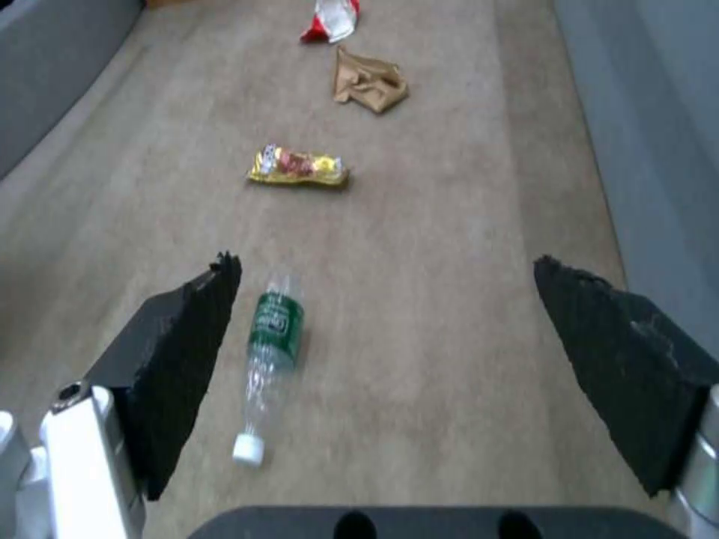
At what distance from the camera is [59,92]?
3.059ft

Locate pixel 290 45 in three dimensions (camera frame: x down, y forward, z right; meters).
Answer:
(-0.423, 0.904, -0.171)

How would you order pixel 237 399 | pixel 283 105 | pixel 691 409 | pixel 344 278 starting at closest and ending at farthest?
pixel 691 409, pixel 237 399, pixel 344 278, pixel 283 105

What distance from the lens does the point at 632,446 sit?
8.6cm

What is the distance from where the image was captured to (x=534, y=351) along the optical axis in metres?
0.415

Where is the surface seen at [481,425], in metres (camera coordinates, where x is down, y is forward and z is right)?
(0.123, 0.387, 0.130)

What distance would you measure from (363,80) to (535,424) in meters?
0.547

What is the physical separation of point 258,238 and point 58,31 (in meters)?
0.809

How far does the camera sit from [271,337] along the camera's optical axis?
0.422 m

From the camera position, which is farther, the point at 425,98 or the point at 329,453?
the point at 425,98

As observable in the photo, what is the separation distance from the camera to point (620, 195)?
445 mm

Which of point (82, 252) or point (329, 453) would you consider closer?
point (329, 453)

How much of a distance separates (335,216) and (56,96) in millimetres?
856

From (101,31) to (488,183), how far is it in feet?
3.736

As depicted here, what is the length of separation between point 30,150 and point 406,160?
3.019ft

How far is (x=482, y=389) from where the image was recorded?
0.405m

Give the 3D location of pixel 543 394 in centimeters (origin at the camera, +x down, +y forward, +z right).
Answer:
(10.0, 39.0, 19.8)

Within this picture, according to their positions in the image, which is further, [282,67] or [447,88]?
[282,67]

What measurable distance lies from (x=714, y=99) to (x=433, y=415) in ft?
1.024

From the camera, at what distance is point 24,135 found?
2.848 feet

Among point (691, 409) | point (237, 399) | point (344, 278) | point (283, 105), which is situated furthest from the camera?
point (283, 105)

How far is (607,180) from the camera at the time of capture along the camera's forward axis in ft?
1.585

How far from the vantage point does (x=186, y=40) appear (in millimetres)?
1045
